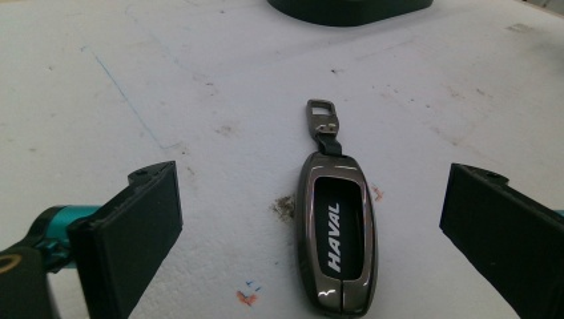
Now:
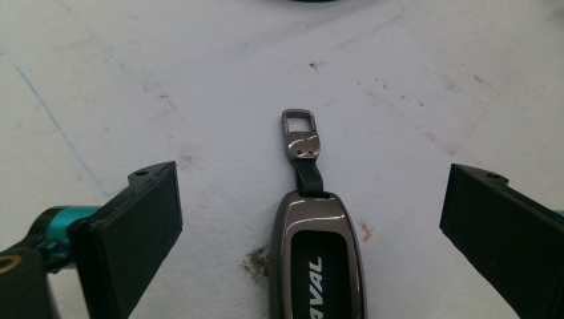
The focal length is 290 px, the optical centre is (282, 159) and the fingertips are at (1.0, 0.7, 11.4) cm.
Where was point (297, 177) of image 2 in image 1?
[320, 146]
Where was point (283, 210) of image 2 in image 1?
[308, 165]
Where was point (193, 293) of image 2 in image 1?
[230, 222]
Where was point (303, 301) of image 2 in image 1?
[323, 232]
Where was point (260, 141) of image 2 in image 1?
[288, 121]
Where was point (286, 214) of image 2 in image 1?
[310, 168]
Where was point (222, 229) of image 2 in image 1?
[255, 180]
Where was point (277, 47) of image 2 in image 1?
[303, 56]
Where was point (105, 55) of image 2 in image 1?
[163, 52]
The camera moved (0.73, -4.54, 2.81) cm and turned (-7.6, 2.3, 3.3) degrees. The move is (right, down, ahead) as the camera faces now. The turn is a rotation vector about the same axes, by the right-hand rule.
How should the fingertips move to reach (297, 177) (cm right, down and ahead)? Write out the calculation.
Match in image 1: (320, 146)
Lens distortion: small
Without the rotation = (320, 146) rotated by (7.6, -2.3, -3.3) degrees = (307, 105)
Shift in y = 105 - 177 = -72 px
Pixels from centre = 105 - 159 = -54 px
Depth = (focal length * move down - pixels from centre * move ahead) / shift = (290 * (-4.54) - (-54) * 2.81) / (-72) = (-1316.6 - (-151.74)) / (-72) = -1164.86 / (-72) = 16.2 cm
Right of the camera = (x - centre x) * depth / focal length = (297 - 282) * 16.2 / 290 = 0.8 cm
Down from the camera = (y - centre y) * depth / focal length = (177 - 159) * 16.2 / 290 = 1.0 cm
Offset = (right, down, depth) - fingertips = (0.8, 1.0, 16.2) - (1.0, 0.7, 11.4) = (-0.2, 0.3, 4.8) cm
Between the fingers? no
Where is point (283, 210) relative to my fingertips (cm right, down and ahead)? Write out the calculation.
Match in image 1: (308, 165)
Lens distortion: small
Without the rotation = (308, 165) rotated by (7.6, -2.3, -3.3) degrees = (296, 125)
Shift in y = 125 - 210 = -85 px
Pixels from centre = 125 - 159 = -34 px
Depth = (focal length * move down - pixels from centre * move ahead) / shift = (290 * (-4.54) - (-34) * 2.81) / (-85) = (-1316.6 - (-95.54)) / (-85) = -1221.06 / (-85) = 14.4 cm
Right of the camera = (x - centre x) * depth / focal length = (283 - 282) * 14.4 / 290 = 0.0 cm
Down from the camera = (y - centre y) * depth / focal length = (210 - 159) * 14.4 / 290 = 2.5 cm
Offset = (right, down, depth) - fingertips = (0.0, 2.5, 14.4) - (1.0, 0.7, 11.4) = (-1.0, 1.8, 3.0) cm
Between the fingers? no
